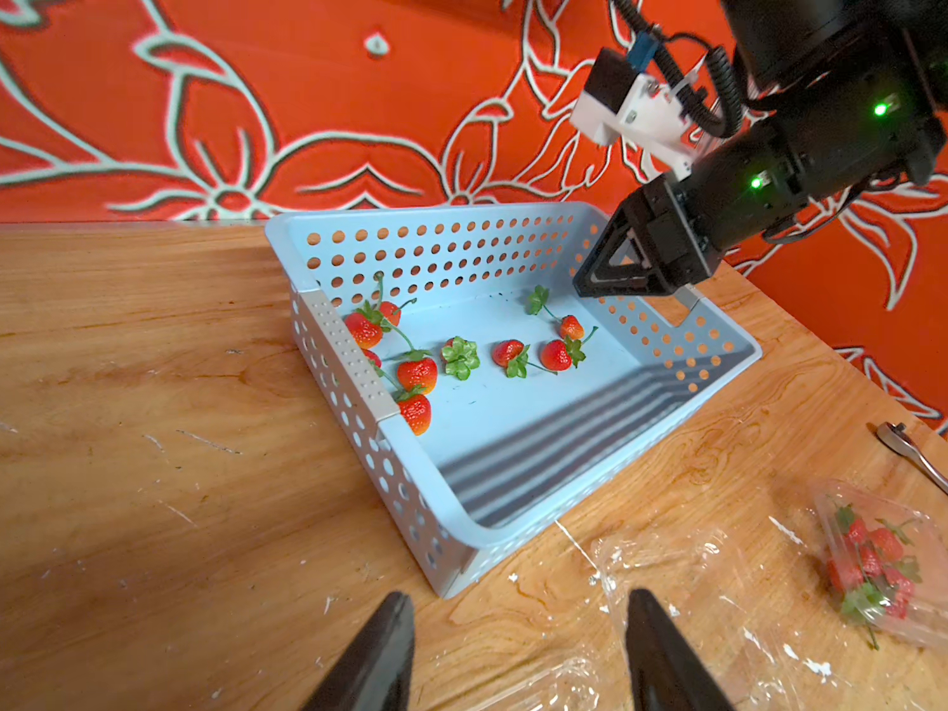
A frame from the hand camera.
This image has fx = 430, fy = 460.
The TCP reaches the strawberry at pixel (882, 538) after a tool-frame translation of 26.0 cm to the right, 15.2 cm down and 15.8 cm forward.
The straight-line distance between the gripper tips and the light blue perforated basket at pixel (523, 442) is 20.0 cm.
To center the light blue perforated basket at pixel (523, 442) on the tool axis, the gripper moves 0.2 cm to the right and 8.8 cm down.
